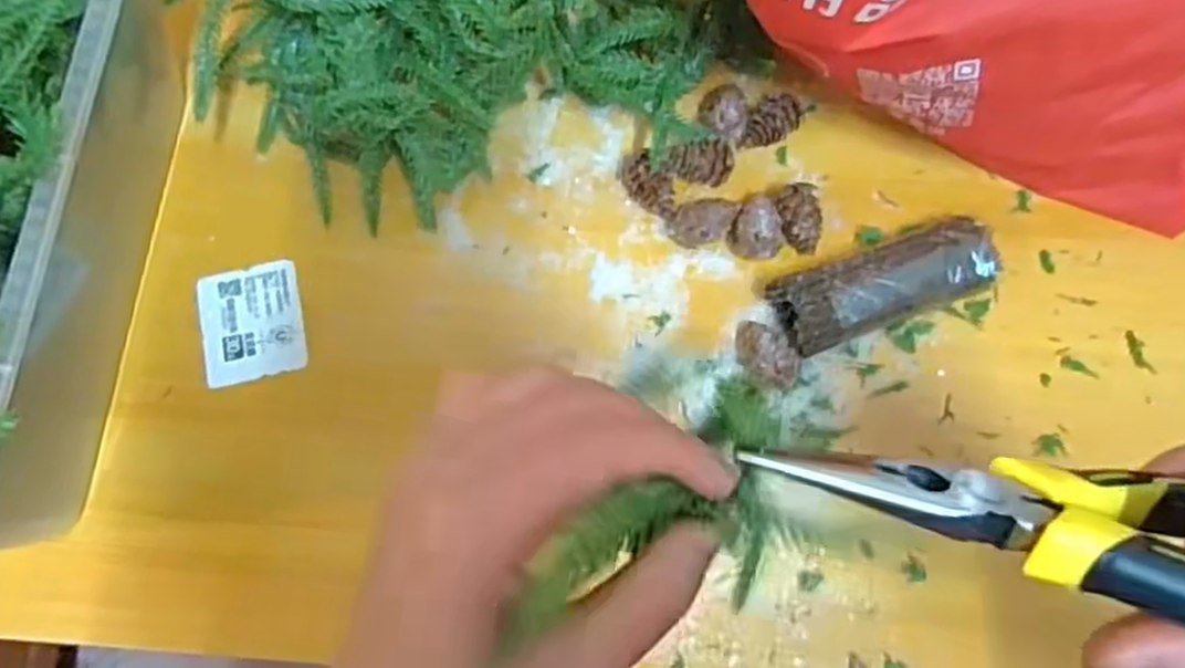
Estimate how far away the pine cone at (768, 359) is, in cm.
39.1
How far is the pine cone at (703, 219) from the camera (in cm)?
41.2
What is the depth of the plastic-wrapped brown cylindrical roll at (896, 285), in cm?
40.0
